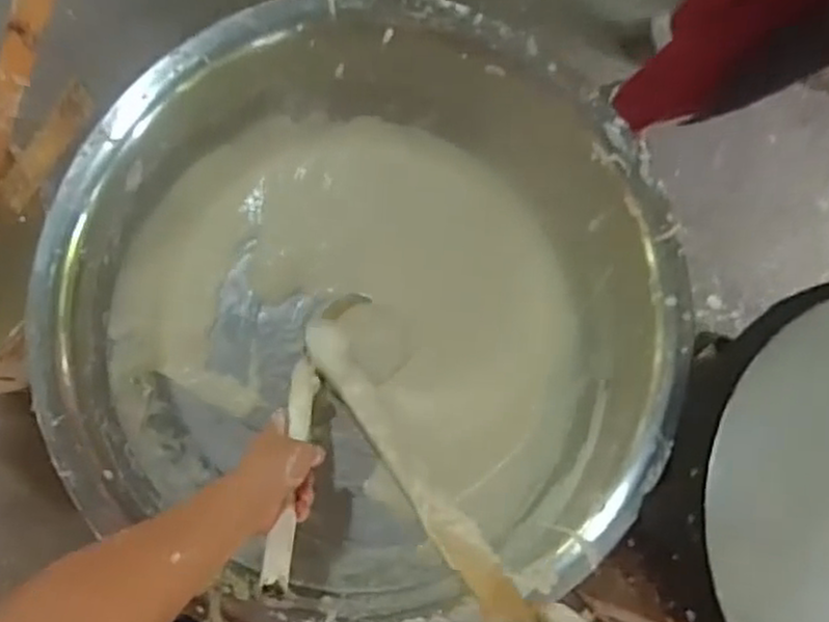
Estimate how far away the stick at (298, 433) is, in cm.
64.8
